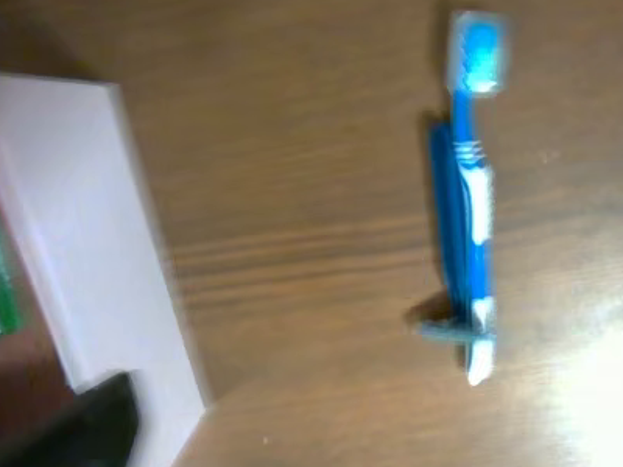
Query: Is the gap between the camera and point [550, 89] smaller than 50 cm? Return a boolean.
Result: true
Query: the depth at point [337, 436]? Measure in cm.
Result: 30.1 cm
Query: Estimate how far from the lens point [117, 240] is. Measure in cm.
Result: 25.2 cm
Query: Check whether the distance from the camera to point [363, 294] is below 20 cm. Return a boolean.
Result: false
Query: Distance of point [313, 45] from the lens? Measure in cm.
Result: 25.1 cm
